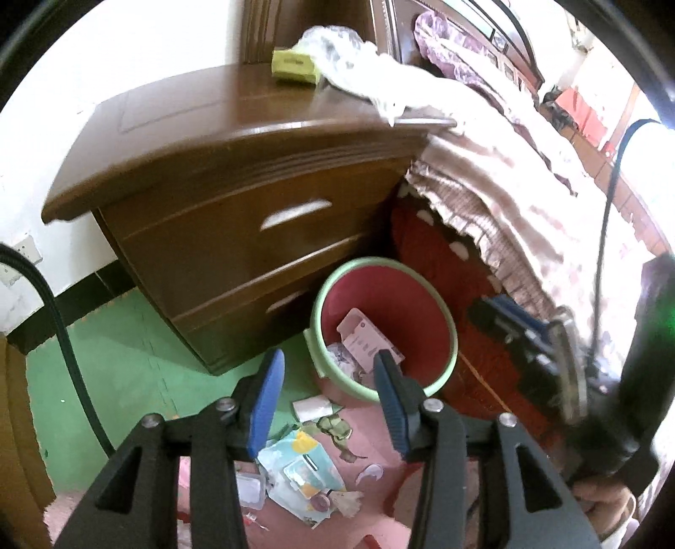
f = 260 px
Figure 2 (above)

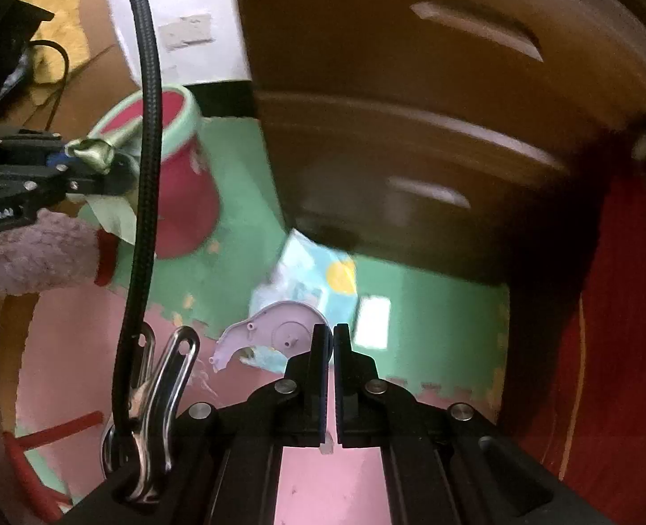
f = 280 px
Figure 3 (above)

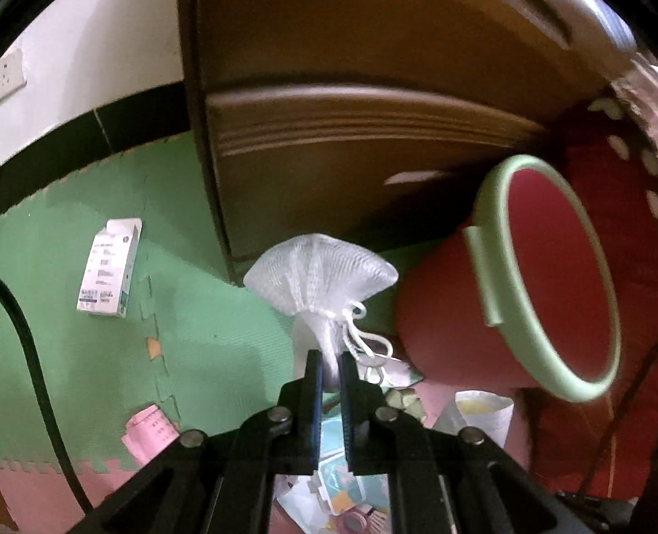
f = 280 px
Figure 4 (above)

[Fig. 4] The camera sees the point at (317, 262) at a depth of 140 mm.
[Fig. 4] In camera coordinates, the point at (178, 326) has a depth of 332 mm.
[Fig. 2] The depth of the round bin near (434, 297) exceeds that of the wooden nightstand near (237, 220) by 221 mm.
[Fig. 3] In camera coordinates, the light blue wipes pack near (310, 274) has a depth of 435 mm.
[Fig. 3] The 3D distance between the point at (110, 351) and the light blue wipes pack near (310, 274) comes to 430 mm.
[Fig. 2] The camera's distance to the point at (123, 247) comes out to 163 mm.
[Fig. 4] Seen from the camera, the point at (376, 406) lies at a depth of 83 mm.
